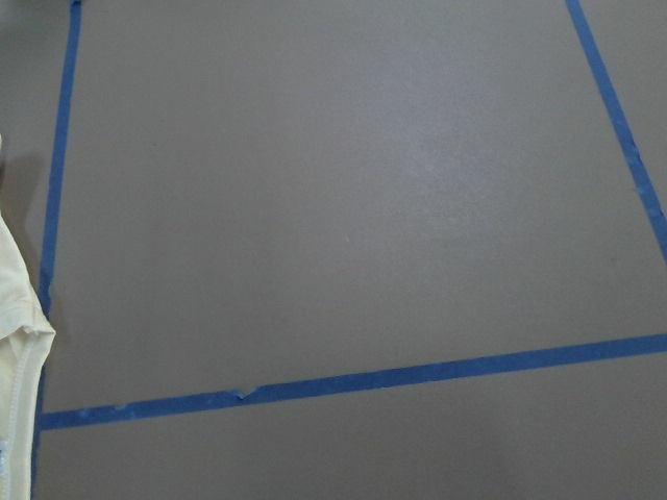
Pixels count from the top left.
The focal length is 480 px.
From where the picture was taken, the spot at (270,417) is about 273 mm away.
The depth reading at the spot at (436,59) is 358 mm.
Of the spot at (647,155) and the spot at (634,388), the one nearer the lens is the spot at (634,388).
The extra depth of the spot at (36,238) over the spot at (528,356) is 60 mm.
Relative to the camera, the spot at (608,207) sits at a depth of 303 mm.
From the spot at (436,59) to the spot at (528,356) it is 221 mm.
